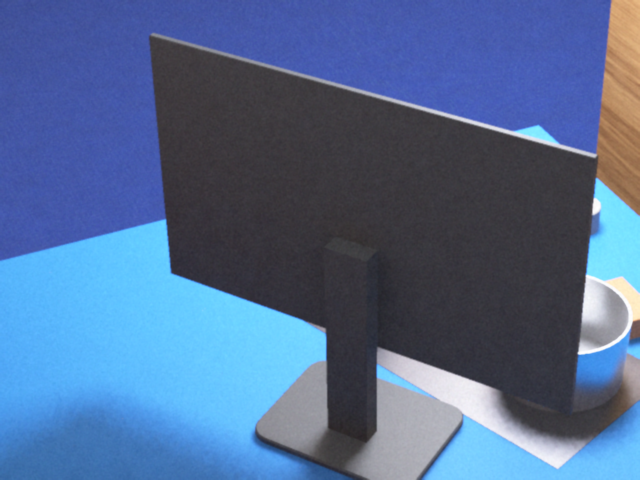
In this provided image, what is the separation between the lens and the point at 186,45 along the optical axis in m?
1.705

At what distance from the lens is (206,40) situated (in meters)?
4.194

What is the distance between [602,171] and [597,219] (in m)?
0.381

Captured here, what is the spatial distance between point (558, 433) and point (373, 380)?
24.6cm

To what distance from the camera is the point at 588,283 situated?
1.973 meters

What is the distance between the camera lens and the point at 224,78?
5.575 ft

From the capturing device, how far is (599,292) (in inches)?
77.49

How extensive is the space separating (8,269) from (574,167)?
37.89 inches

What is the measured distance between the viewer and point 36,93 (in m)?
3.968

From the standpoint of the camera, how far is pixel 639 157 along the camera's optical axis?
244.8 cm

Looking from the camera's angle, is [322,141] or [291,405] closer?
[322,141]

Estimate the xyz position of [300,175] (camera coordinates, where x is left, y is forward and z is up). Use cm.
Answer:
(2.2, 171.4, 7.2)

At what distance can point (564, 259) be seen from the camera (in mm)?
1578

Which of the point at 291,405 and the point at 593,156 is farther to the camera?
the point at 291,405

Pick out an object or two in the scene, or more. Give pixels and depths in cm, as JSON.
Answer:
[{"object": "monitor", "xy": [374, 247], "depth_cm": 171.1}]

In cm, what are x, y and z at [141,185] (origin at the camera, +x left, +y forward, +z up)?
(42.0, 359.7, 12.8)

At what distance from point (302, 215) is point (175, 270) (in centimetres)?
24.0

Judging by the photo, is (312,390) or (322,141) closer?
(322,141)
